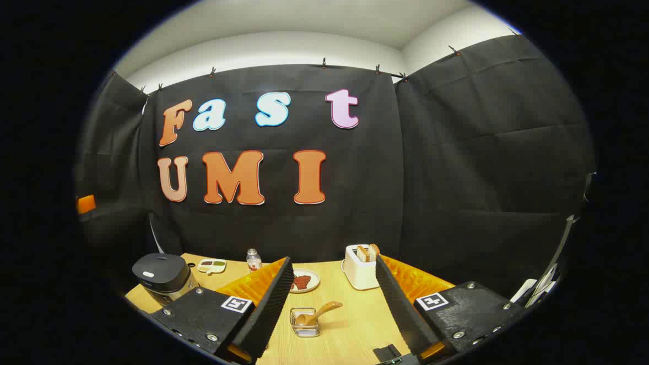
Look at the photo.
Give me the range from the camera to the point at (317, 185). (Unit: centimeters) 89.7 centimeters.
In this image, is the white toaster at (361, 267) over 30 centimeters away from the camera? Yes.
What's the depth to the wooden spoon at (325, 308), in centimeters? 31.6 centimeters.
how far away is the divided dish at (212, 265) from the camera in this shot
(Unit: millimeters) 718 millimeters.
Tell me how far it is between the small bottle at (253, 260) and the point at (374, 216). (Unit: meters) 0.676 meters.
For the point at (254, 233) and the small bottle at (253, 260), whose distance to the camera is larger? The point at (254, 233).
